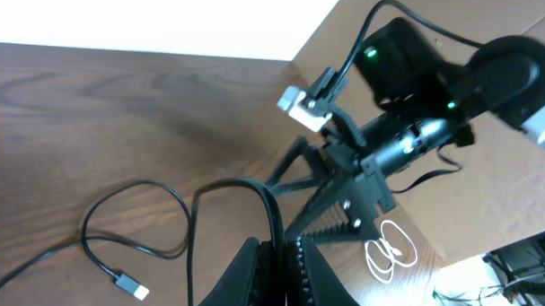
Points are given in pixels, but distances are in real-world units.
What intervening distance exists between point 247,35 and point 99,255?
614 mm

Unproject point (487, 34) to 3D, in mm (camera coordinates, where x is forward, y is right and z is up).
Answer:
(666, 507, 280)

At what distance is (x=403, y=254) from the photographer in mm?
746

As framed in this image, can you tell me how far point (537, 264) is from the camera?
2915 millimetres

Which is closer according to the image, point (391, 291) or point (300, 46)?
point (391, 291)

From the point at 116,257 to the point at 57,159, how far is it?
15.5 centimetres

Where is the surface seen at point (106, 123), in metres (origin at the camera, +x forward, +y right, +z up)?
(0.465, -0.263, 0.047)

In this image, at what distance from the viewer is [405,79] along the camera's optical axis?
27.1cm

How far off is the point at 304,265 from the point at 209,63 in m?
0.718

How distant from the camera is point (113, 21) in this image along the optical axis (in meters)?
0.515

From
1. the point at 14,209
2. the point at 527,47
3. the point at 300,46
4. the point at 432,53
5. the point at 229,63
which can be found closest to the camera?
the point at 527,47

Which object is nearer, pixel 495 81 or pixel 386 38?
pixel 495 81

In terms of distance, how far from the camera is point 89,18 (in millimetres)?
487

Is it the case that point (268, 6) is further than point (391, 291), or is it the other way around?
point (268, 6)

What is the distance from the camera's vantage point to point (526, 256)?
3.061 meters

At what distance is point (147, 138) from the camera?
49.5 centimetres

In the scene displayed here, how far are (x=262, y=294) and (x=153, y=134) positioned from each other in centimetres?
48.4

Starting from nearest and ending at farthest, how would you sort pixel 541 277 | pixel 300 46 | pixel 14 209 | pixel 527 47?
pixel 527 47 < pixel 14 209 < pixel 300 46 < pixel 541 277

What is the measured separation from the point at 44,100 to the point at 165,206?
0.234 metres

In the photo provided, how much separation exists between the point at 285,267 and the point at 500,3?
0.846 metres

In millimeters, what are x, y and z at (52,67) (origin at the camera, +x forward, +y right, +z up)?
(466, -349, 136)

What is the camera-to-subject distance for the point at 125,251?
0.376 metres

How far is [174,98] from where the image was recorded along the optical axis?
58.6 cm
